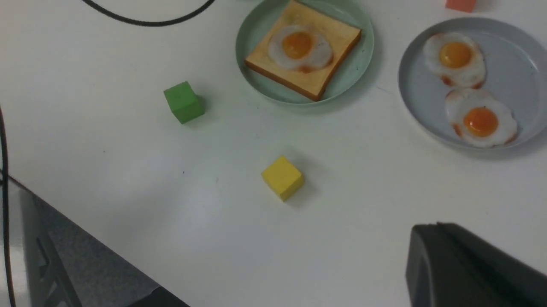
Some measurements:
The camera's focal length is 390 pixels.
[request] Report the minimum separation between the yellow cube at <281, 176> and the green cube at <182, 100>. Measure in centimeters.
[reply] 13.1 cm
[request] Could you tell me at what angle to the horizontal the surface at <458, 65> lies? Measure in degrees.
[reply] 11°
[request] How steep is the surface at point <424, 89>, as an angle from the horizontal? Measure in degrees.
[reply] 1°
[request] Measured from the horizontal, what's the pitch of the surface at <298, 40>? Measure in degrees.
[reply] 2°
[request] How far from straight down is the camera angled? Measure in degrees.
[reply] 24°
